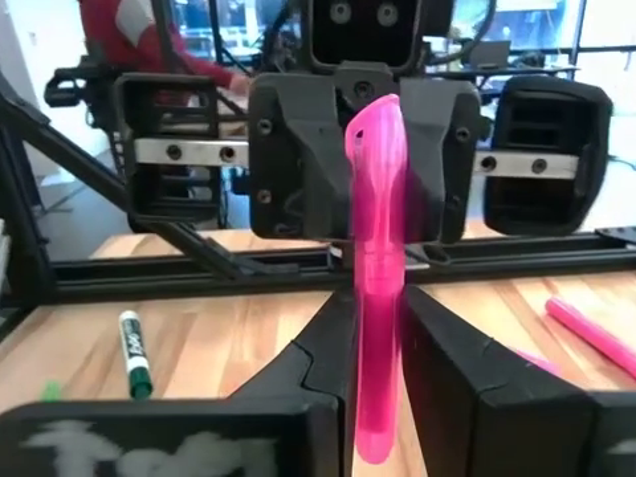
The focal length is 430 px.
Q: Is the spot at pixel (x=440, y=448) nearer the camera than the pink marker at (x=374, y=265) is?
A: yes
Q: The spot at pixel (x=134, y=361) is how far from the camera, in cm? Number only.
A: 38.0
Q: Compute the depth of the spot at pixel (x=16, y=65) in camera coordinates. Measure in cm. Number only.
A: 323.7
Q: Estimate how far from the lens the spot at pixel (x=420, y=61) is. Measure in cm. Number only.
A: 17.3
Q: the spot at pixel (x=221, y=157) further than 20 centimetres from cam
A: no
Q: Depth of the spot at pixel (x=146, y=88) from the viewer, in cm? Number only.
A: 15.8
